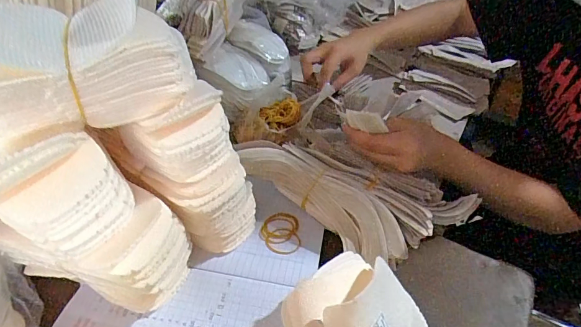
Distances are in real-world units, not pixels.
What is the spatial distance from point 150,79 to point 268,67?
1.163 feet

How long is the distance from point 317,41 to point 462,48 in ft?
1.131

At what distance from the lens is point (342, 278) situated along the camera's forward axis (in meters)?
0.387

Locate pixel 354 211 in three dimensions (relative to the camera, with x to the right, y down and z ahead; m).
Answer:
(0.073, 0.055, 0.437)

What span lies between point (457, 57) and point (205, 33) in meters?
0.598

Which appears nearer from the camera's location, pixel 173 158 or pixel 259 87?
pixel 173 158

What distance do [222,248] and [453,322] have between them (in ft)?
0.863

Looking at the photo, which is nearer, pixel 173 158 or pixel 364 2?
pixel 173 158

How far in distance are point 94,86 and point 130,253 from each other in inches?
5.11

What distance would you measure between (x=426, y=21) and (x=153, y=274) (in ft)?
2.251

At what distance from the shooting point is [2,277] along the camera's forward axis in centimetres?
33.9

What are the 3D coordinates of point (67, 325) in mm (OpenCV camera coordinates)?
(-222, 162, 379)

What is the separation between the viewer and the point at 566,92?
0.626 meters

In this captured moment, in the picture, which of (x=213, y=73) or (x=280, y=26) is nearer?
(x=213, y=73)

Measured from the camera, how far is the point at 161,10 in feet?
1.876

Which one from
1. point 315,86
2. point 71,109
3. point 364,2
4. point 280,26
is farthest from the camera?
point 364,2

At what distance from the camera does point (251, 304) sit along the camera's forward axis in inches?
15.74

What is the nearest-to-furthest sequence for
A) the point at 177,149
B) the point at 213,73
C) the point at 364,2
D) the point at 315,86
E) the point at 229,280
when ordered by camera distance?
the point at 177,149 < the point at 229,280 < the point at 213,73 < the point at 315,86 < the point at 364,2

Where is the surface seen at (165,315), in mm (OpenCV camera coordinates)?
(-129, 157, 392)

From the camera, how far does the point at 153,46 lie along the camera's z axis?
28.2 cm

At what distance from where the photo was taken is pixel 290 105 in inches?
22.62

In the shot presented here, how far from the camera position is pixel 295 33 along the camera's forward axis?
33.15 inches

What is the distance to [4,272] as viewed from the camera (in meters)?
0.341
